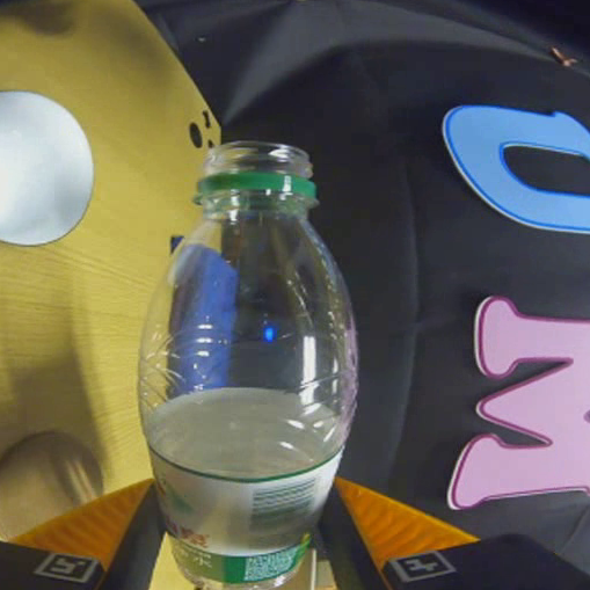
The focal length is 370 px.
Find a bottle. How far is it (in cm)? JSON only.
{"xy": [247, 361], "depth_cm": 9.0}
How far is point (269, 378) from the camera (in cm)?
9.1
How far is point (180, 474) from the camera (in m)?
0.100
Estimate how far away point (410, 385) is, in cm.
42.9
